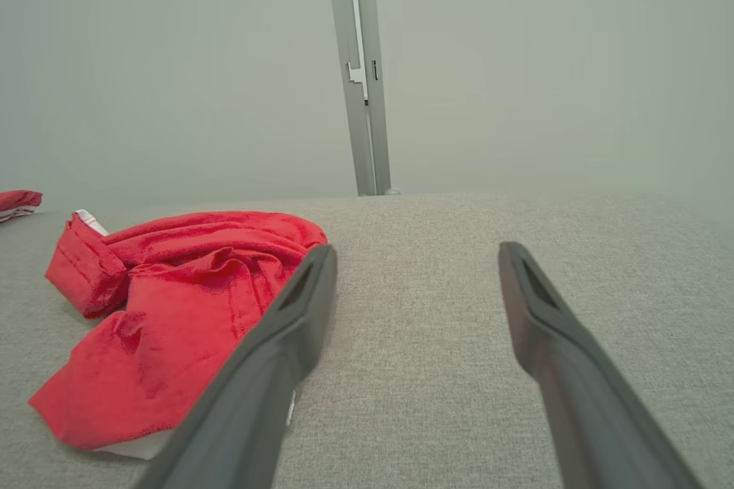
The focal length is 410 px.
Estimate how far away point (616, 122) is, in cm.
78.9
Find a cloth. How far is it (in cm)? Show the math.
Location: (198, 268)
Edges: (44, 419), (212, 212)
Size in pixels = √((212 − 44)² + (419 − 212)²) = 267 px
True size ≈ 19.4 cm
Distance = focal length × true size / size in pixels = 410 × 19.4 / 267 = 29.8 cm
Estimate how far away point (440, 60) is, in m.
0.75
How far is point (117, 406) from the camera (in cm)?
22.4
